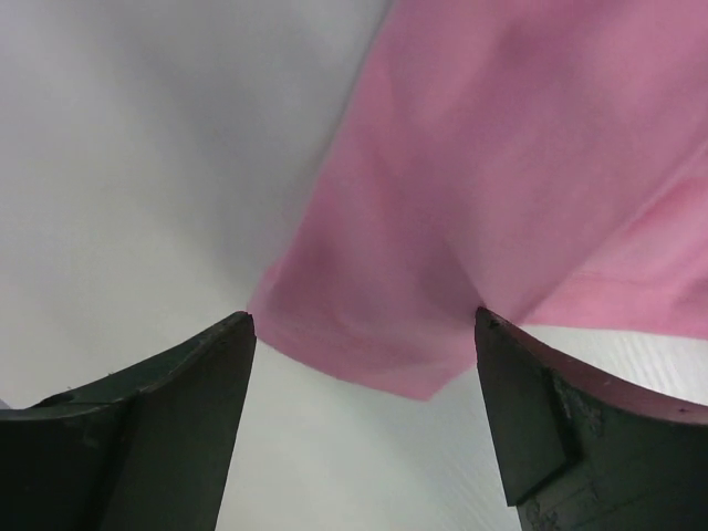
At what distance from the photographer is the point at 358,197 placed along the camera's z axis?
0.149 metres

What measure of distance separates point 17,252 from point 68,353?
2.38 inches

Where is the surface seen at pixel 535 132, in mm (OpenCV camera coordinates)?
(53, -41, 130)

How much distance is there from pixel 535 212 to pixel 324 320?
8.9cm

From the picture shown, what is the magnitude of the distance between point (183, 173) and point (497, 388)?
0.437 ft

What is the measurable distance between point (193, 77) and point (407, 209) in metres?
0.085

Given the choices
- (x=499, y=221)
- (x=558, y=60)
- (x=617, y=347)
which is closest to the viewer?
(x=558, y=60)

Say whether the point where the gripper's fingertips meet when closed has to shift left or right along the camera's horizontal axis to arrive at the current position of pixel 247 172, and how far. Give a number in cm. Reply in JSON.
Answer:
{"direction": "left", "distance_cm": 4.2}

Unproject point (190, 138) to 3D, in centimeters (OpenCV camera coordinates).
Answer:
(-6.1, -4.6, 15.5)

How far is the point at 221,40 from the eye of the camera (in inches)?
5.39

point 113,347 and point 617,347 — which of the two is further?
point 113,347

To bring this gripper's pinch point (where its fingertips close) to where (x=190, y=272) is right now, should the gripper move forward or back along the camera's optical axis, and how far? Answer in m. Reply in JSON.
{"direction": "forward", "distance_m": 0.037}

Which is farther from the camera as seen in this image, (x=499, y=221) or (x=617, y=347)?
(x=617, y=347)

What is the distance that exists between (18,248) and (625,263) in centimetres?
25.3

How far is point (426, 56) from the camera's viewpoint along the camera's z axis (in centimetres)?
12.4

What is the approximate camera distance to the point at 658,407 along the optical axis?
6.8 centimetres

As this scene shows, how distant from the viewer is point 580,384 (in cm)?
8.3

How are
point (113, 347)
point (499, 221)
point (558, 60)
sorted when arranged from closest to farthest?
point (558, 60) < point (499, 221) < point (113, 347)

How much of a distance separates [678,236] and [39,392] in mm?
321

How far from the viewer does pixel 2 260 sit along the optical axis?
7.97 inches

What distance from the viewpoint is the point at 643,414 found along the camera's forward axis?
62mm

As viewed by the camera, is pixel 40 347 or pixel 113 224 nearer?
pixel 113 224

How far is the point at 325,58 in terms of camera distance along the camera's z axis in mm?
134

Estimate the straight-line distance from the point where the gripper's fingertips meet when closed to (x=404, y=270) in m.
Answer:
0.026

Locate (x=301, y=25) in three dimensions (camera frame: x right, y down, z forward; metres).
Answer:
(-0.018, -0.073, 0.131)

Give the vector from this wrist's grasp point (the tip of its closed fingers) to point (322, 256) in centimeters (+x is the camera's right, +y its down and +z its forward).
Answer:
(-1.5, -2.3, 1.5)

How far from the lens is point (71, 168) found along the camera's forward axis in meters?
0.171
